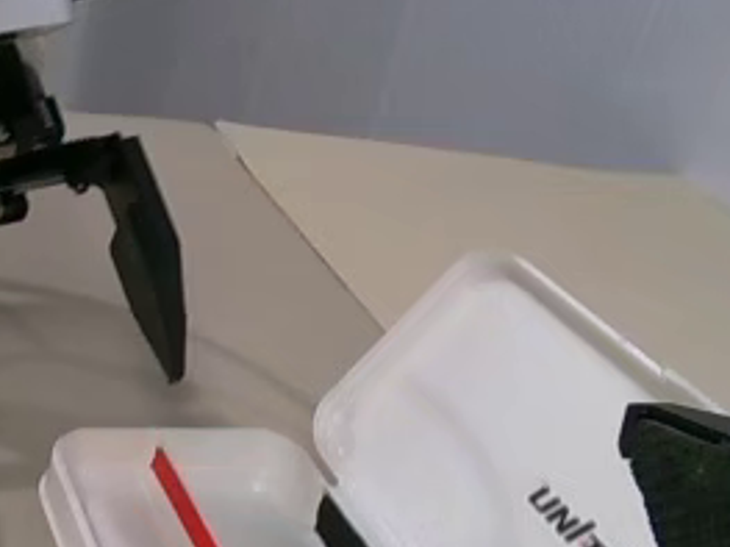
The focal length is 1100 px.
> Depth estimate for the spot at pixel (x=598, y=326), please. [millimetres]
291 millimetres
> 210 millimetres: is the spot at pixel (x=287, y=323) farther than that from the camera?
yes
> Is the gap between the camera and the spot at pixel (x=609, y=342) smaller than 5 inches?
no
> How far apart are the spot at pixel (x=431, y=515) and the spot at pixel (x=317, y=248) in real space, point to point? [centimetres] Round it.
30 centimetres
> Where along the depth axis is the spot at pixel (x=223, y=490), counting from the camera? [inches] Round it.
14 inches
